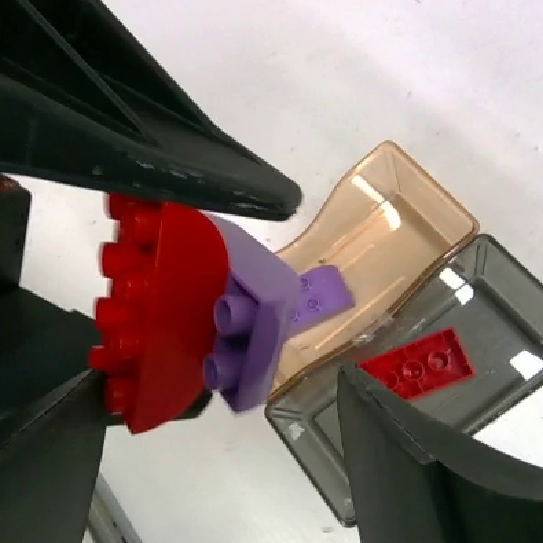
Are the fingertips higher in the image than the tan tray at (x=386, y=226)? No
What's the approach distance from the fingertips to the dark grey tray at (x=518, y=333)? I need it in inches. About 4.7 in
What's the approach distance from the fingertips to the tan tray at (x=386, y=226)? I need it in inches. About 8.1 in
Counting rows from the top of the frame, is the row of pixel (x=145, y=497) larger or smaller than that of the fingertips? Larger
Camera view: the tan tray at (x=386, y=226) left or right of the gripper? Right
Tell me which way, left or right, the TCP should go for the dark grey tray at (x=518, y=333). Right
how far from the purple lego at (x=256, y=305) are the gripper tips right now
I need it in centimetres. About 3.3 cm
